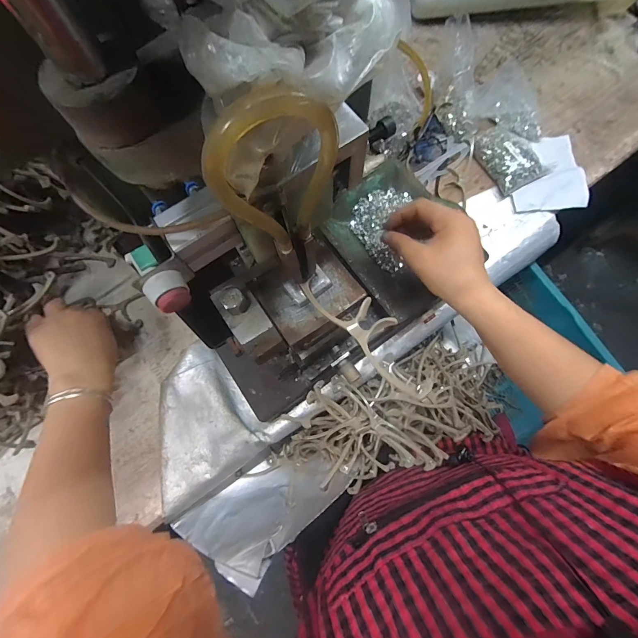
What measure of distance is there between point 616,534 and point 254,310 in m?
0.289

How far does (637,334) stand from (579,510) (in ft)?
5.447

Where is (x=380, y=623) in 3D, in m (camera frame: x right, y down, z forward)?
(0.039, 0.195, 0.206)

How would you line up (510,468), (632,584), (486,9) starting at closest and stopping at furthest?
1. (632,584)
2. (510,468)
3. (486,9)

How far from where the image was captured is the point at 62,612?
199mm

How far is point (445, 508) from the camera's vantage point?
0.846 ft

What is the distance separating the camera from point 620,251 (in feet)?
4.097

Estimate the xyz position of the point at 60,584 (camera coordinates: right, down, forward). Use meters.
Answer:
(-0.167, 0.172, 0.210)

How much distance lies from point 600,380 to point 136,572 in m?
0.417

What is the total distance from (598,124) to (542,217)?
0.236m

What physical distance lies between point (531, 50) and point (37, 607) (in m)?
0.985

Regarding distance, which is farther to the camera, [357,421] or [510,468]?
[357,421]

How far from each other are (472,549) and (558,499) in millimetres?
80

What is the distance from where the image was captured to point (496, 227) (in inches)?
19.51

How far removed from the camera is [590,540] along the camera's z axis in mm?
204

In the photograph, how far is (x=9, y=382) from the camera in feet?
1.245

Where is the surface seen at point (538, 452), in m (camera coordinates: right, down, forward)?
(0.240, 0.146, 0.348)

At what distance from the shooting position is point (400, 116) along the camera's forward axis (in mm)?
518

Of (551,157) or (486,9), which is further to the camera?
(486,9)

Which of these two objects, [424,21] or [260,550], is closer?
[260,550]

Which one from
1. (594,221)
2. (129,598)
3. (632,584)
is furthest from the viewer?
(594,221)

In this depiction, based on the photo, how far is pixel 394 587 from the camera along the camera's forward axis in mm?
215

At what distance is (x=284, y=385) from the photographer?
394 millimetres
